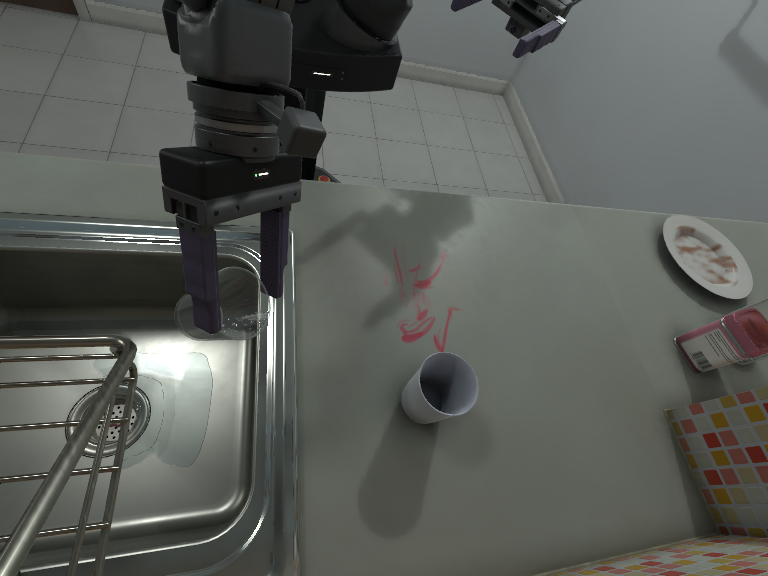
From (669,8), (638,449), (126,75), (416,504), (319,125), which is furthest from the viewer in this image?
(126,75)

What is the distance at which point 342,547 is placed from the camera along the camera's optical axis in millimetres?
442

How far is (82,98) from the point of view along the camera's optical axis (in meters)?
1.721

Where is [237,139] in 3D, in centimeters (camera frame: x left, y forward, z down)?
(10.8, 28.0, -10.9)

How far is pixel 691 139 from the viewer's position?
146.5 cm

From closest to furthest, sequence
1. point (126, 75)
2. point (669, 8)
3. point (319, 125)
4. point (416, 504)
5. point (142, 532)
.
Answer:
point (319, 125) < point (416, 504) < point (142, 532) < point (669, 8) < point (126, 75)

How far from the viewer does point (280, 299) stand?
1.862ft

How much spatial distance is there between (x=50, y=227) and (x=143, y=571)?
18.05 inches

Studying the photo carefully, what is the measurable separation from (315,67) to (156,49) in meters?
1.825

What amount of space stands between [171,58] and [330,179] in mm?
1270

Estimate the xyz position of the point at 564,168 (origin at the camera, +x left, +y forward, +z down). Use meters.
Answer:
(-0.998, 2.104, -0.661)

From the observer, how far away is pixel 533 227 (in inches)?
31.37

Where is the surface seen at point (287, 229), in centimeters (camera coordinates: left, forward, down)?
(9.8, 38.6, -5.9)

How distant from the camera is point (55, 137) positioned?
1588 millimetres

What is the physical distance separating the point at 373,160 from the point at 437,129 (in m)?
0.542

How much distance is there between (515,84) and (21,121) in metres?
2.660

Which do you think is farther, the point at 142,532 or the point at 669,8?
the point at 669,8

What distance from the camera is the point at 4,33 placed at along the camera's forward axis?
178.8 cm

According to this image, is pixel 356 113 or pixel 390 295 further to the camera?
pixel 356 113

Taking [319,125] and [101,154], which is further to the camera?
[101,154]

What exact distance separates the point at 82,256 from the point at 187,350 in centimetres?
22.4

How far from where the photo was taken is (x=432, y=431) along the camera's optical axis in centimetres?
53.5

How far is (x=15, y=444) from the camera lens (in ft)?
1.833
